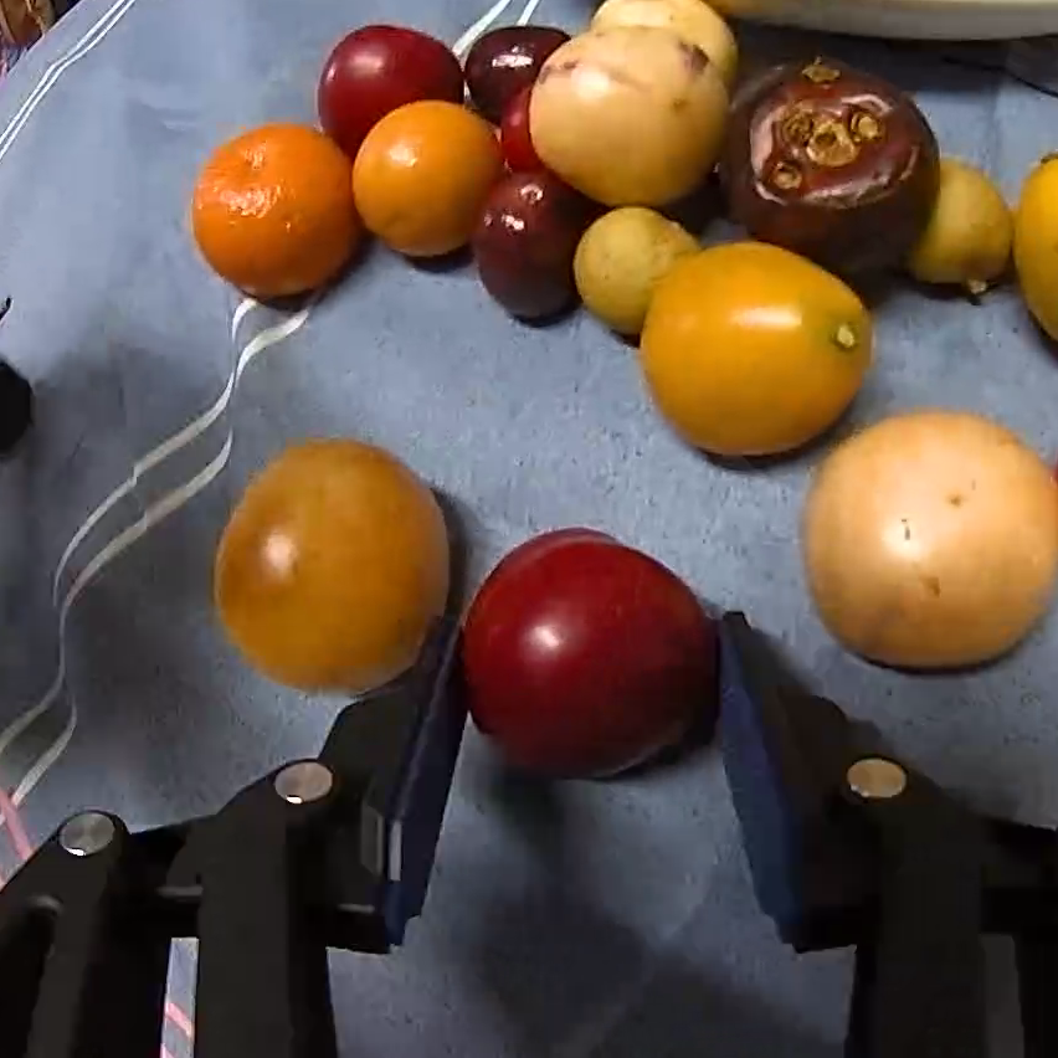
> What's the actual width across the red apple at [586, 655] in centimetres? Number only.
3.8
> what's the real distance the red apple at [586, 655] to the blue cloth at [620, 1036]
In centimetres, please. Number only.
7.1
